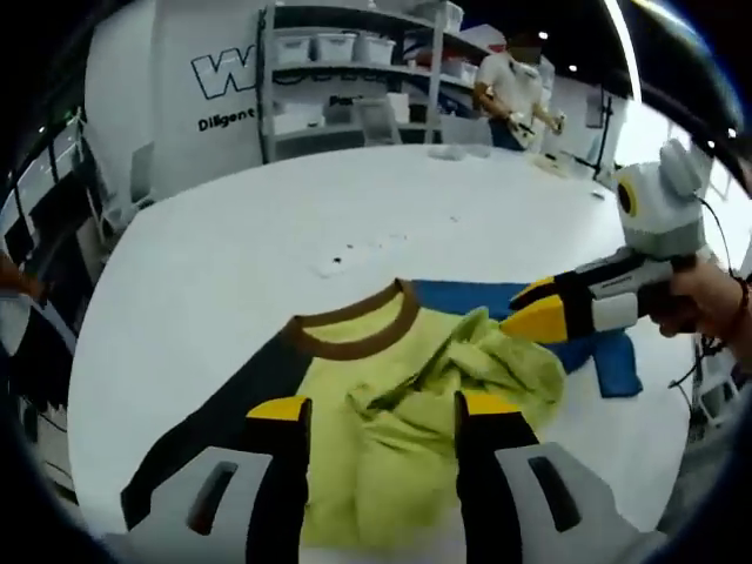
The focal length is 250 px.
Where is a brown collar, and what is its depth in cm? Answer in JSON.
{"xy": [374, 343], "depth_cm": 22.4}
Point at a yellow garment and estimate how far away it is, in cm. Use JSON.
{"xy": [382, 470], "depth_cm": 13.9}
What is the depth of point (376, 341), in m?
0.23
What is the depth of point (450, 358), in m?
0.18
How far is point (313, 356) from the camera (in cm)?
20.9
